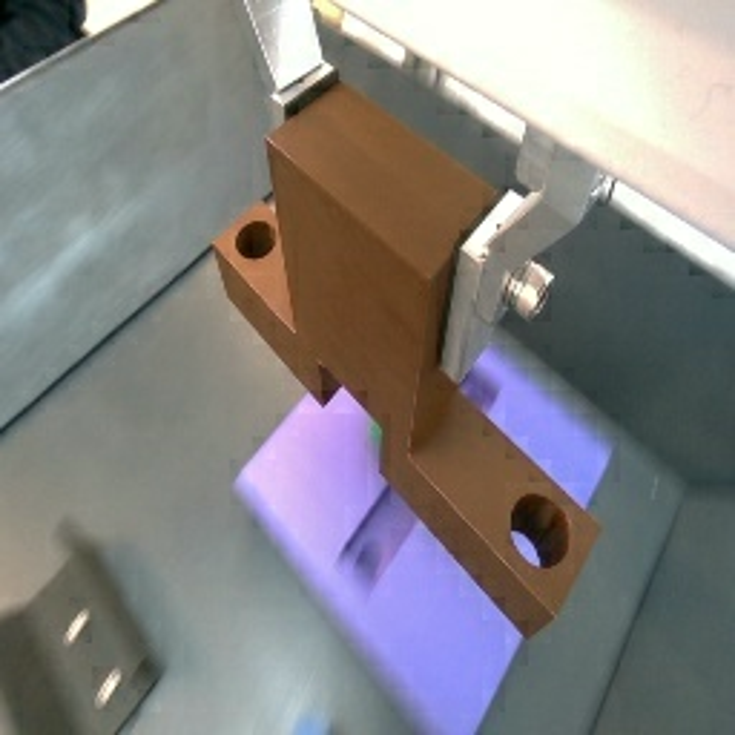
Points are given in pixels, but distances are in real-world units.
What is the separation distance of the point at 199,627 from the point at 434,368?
337mm

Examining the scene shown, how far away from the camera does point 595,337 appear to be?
43.6 cm

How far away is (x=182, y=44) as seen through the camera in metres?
0.503

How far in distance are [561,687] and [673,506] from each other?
178 mm

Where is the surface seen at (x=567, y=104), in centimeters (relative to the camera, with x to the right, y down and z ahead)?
(3.1, -3.0, 6.7)

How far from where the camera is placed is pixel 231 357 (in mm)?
495

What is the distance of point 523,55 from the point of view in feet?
0.223

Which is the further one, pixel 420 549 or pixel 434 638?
pixel 420 549

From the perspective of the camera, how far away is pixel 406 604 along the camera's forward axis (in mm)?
337

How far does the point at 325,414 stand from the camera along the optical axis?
0.405m

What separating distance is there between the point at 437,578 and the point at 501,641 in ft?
0.181

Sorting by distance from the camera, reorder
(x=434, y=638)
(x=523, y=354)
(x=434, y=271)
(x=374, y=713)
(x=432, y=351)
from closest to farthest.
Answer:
(x=434, y=271) < (x=432, y=351) < (x=434, y=638) < (x=374, y=713) < (x=523, y=354)

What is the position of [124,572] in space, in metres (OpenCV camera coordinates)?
(-0.210, 0.139, 0.399)

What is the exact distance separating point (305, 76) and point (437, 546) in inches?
11.43

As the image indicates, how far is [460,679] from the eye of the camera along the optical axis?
316 mm

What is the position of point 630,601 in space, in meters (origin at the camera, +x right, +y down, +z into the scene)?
(0.237, 0.154, 0.388)

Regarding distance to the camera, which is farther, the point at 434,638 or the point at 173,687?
the point at 173,687

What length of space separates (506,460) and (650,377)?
1.098 feet

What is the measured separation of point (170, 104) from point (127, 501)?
0.332m

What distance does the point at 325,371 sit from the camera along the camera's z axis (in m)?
0.185

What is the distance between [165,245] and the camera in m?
0.527

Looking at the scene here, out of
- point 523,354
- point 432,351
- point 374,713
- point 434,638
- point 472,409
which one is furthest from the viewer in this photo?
point 523,354

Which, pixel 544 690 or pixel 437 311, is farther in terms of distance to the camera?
pixel 544 690
